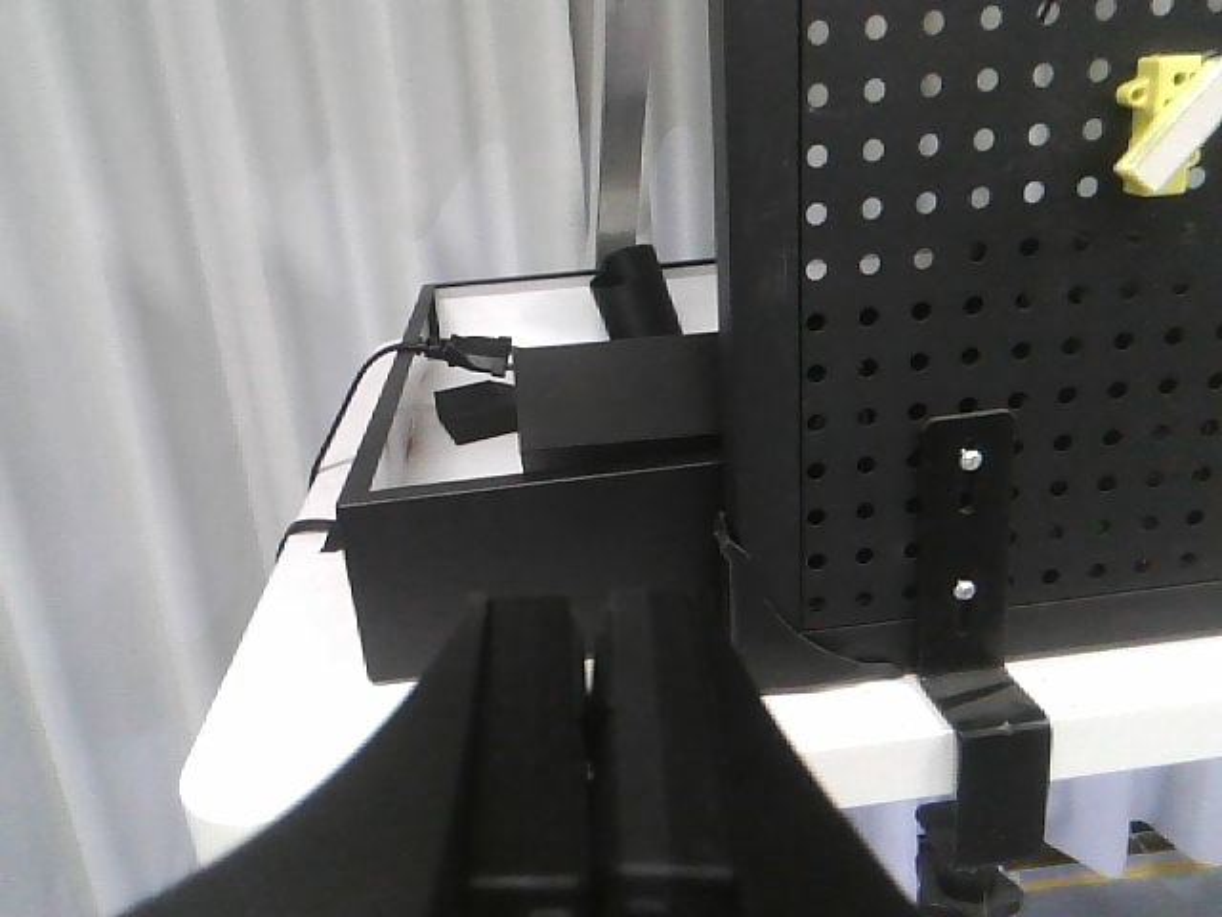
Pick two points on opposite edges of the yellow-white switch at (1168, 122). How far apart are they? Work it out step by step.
Physical size ≈ 3.8 cm
Endpoints: (1166, 196), (1170, 55)
Size in the image = √((1170 - 1166)² + (196 - 55)²) = 141 px
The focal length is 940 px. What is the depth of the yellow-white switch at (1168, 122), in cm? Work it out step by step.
Depth = focal length · physical size / size in the image = 940 · 3.8 / 141 = 25.3 cm
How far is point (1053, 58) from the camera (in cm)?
26.5
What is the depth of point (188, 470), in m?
1.036
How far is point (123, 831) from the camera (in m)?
1.160
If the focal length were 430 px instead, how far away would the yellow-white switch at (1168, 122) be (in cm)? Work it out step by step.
Depth = focal length · physical size / size in the image = 430 · 3.8 / 141 = 11.6 cm
